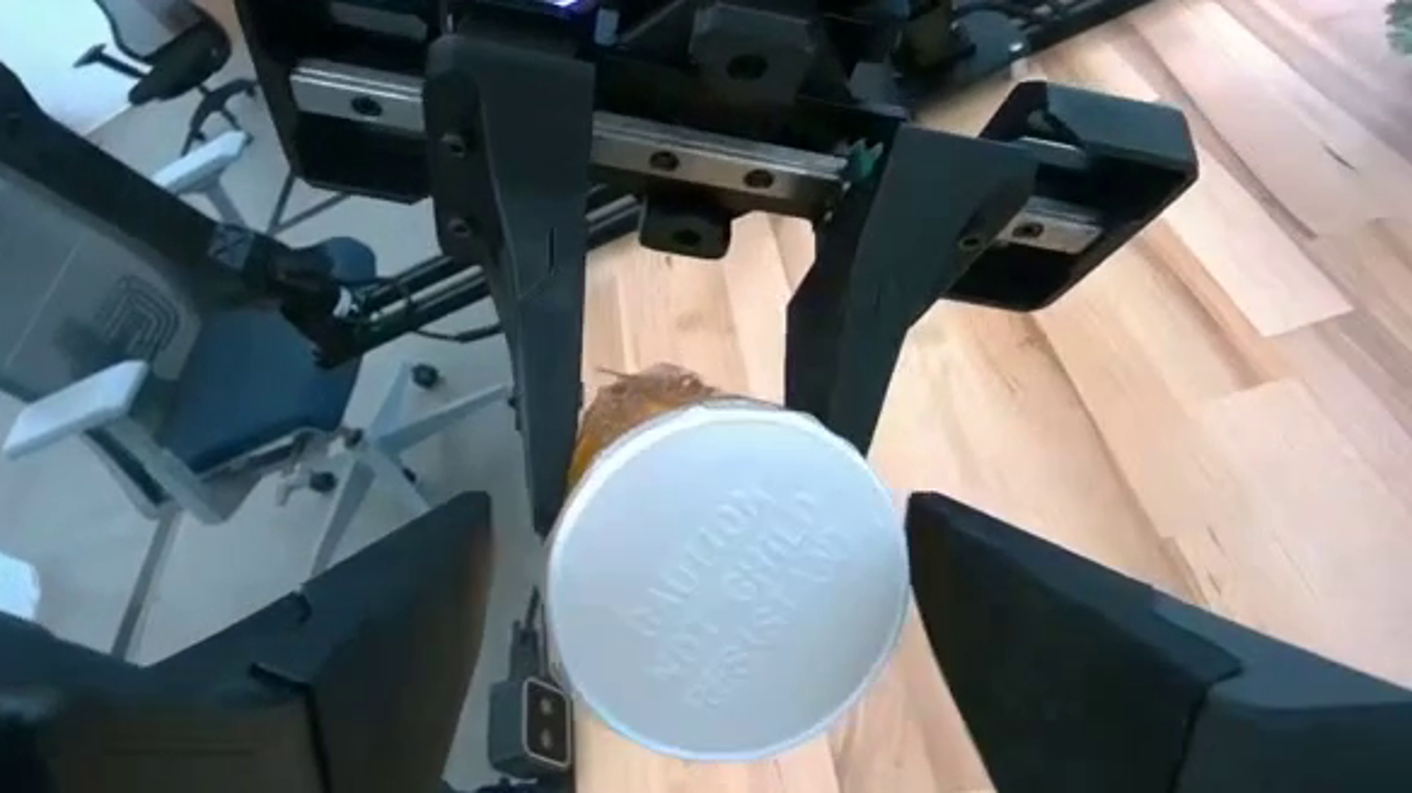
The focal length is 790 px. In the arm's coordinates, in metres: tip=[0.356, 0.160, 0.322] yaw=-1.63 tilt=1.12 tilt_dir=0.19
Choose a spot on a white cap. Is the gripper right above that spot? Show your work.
White cap: at (728, 581)
Going straight down, the gripper lands at: (708, 519)
Error right in the picture ~ 0.004 m
Error up in the picture ~ -0.012 m
Picture right, in the arm's axes = (cos(yaw), sin(yaw)) = (cos(-1.63), sin(-1.63)) = (-0.059, -0.998)
Picture up, in the arm's axes = (-sin(yaw), cos(yaw)) = (0.998, -0.059)
Move = error right * picture right + error up * picture up = 0.004 * (-0.059, -0.998) + (-0.012) * (0.998, -0.059) = (-0.012, -0.003) m
Target = tip + move = (0.356, 0.160) + (-0.012, -0.003) = (0.344, 0.157) m
Length of the move = sqrt((-0.012)**2 + (-0.003)**2) = 0.012 m
Lined up (within 0.02 m)? 0.012 < 0.02, so yes
